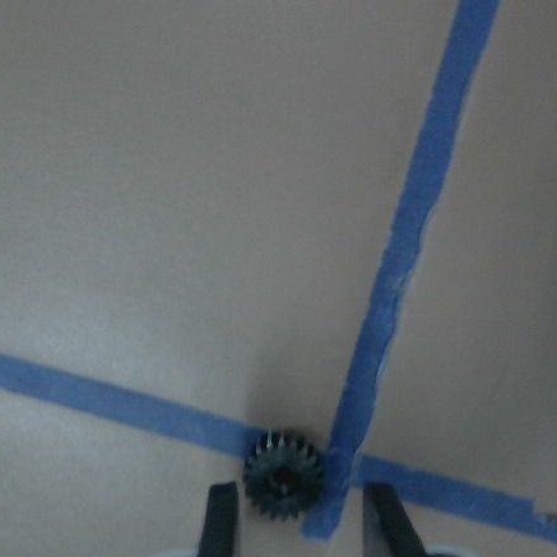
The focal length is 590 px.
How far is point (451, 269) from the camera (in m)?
0.16
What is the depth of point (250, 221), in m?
0.16
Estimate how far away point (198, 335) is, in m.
0.16
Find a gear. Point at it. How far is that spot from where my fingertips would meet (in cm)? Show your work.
Where the fingertips would meet: pixel (299, 519), depth ≈ 16.0 cm
Gear: pixel (283, 477), depth ≈ 16.0 cm
Ahead = object depth − fingertip depth = 16.0 − 16.0 = 0.0 cm
Right of the fingertips ≈ -0.4 cm
Down from the fingertips ≈ -1.1 cm
Distance = √(ahead² + right² + down²) = √(0.0² + (-0.4)² + (-1.1)²) = 1.2 cm
